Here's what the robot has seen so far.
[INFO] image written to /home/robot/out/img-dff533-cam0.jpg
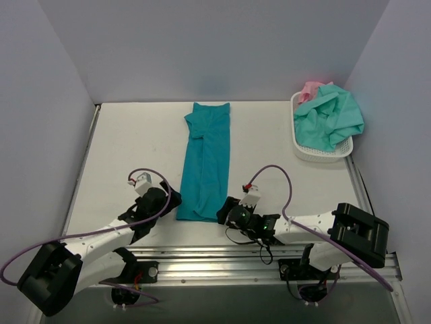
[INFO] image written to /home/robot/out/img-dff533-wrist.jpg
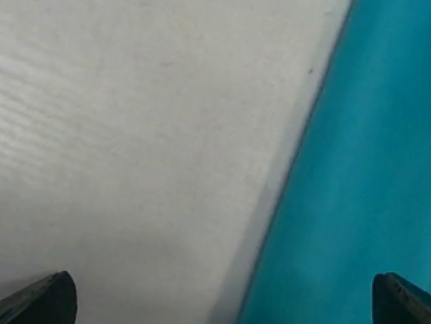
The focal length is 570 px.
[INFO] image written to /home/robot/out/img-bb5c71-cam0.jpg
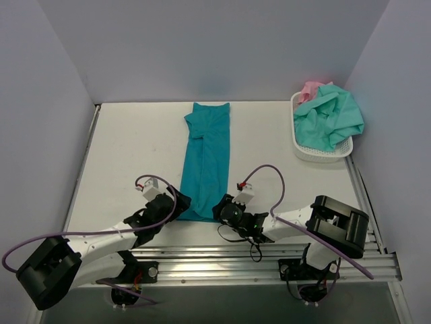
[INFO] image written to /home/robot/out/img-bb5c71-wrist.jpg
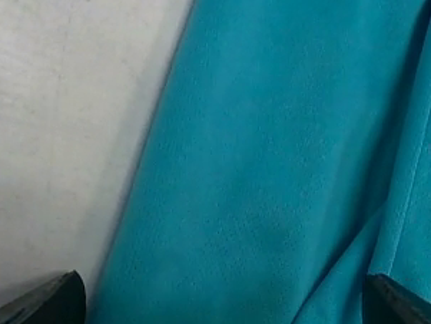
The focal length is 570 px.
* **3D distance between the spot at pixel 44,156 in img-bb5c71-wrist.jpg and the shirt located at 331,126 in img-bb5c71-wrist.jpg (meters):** 0.095
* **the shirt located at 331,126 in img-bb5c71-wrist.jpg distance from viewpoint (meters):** 0.192
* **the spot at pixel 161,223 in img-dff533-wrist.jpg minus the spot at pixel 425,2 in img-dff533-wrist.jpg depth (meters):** -0.036
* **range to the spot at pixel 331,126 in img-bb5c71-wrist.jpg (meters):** 0.192
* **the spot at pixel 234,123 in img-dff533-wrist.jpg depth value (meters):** 0.174
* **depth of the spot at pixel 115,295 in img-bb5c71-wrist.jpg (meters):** 0.151
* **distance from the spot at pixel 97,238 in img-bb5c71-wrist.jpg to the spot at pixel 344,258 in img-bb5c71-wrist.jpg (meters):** 0.087
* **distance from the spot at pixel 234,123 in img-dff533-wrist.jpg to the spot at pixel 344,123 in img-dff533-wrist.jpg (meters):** 0.037
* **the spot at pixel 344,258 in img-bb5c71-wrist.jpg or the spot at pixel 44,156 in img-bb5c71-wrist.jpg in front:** spot at pixel 44,156 in img-bb5c71-wrist.jpg
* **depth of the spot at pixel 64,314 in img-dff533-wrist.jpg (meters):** 0.142
